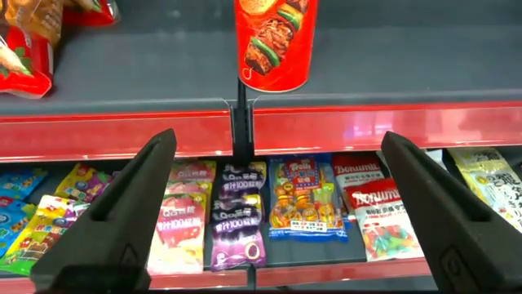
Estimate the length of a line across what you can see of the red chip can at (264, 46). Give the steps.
Actual size ≈ 5.8 cm
Edge pixels: (238, 46), (311, 46)
Size in the image = 311 − 238 = 73 px
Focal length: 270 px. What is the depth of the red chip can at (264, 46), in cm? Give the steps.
Distance = focal length × actual size ÷ size in the image = 270 × 5.8 ÷ 73 = 21.5 cm
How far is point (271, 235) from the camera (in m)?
0.538
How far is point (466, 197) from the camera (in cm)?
8.6
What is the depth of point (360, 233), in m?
0.562
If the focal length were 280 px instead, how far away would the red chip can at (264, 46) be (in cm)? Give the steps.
Distance = focal length × actual size ÷ size in the image = 280 × 5.8 ÷ 73 = 22.2 cm
